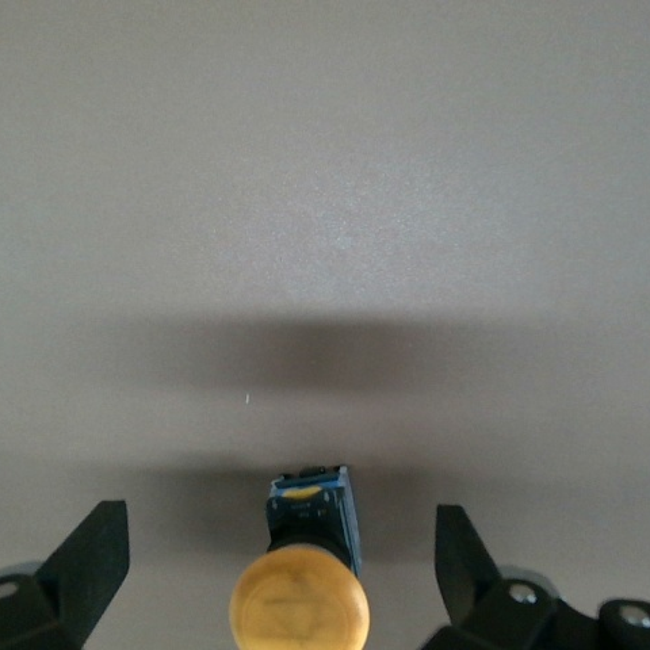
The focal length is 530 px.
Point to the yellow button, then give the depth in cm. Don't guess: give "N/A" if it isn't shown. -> (298,611), 13.7 cm
